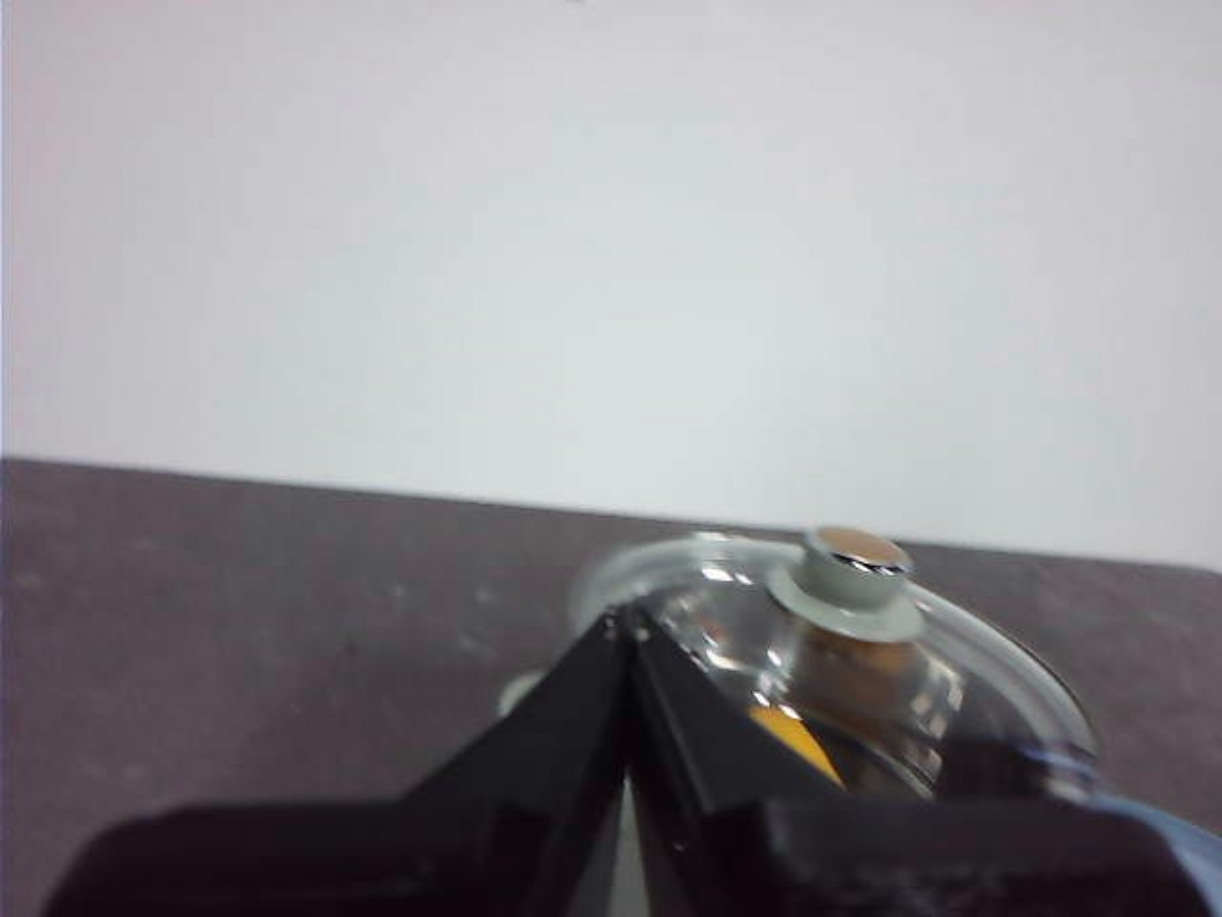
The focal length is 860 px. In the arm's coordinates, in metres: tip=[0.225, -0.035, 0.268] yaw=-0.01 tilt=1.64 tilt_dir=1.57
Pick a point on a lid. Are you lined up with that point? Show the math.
Lid: at (841, 640)
Going straight down, the gripper lands: below the image
Gap right in the image ≈ 0.111 m
Gap up in the image ≈ 0.205 m
Image right, in the arm's axes = (cos(yaw), sin(yaw)) = (cos(-0.01), sin(-0.01)) = (1.000, -0.010)
Image up, in the arm's axes = (-sin(yaw), cos(yaw)) = (0.010, 1.000)
Move = gap right * image right + gap up * image up = 0.111 * (1.000, -0.010) + 0.205 * (0.010, 1.000) = (0.113, 0.204) m
Goal = tip + move = (0.225, -0.035) + (0.113, 0.204) = (0.338, 0.169) m
Length of the move = sqrt(0.113^2 + 0.204^2) = 0.233 m
Lined up (within 0.02 m)? 0.233 >= 0.02, so no
